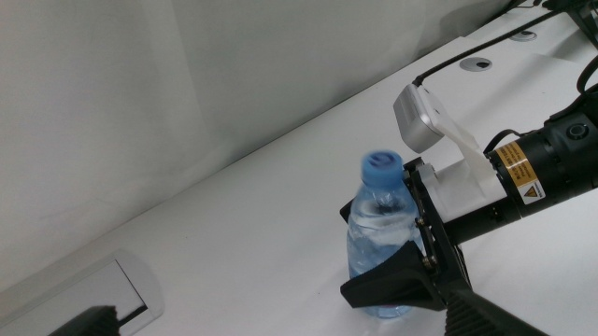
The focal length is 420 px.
(1) In top-left-origin pixel coordinates, would checking whether the y of the blue cap located at (383, 161) exceeds the y of the bottle located at (385, 214) return true?
Solution: no
(2) Viewed upside down, would the bottle located at (385, 214) look higher in the photo than the blue cap located at (383, 161)?
Solution: yes
